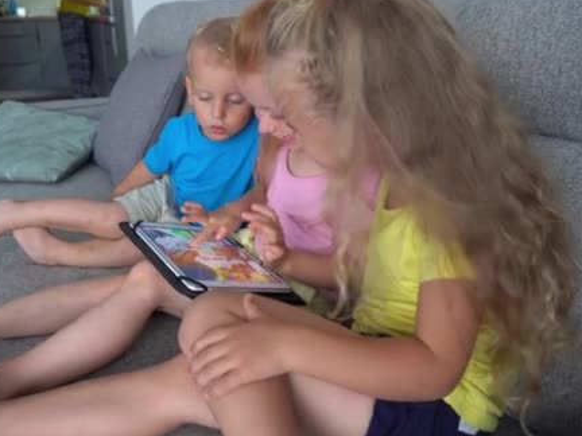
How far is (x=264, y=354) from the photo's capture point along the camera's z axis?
63 centimetres

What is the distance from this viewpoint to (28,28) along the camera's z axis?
4.93 meters

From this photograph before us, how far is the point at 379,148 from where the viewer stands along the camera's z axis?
60 centimetres

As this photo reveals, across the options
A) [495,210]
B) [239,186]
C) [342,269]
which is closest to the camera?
[495,210]

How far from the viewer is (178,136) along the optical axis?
1.34 metres

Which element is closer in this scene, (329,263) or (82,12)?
(329,263)

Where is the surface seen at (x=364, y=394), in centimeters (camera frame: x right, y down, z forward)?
(9, 21, 68)

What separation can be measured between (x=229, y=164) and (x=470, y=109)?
0.75 meters

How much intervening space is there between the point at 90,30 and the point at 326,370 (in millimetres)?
3872

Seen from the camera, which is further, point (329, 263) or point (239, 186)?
point (239, 186)

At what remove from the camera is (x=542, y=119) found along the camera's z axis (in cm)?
80

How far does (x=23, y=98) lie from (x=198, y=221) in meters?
4.69

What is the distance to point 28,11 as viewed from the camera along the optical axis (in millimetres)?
5223

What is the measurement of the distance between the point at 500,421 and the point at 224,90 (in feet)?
2.50

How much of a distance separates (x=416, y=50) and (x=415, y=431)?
430 millimetres

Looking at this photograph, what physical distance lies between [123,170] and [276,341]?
1049mm

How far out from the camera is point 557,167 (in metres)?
0.77

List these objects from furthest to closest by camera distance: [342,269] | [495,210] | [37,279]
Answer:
[37,279] > [342,269] > [495,210]

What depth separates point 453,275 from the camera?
2.06 ft

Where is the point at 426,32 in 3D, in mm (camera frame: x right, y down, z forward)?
(139, -190, 593)

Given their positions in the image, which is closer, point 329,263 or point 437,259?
point 437,259

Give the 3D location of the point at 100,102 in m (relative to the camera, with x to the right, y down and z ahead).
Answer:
(-0.68, -0.41, 2.05)

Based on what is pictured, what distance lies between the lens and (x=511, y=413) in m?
0.81
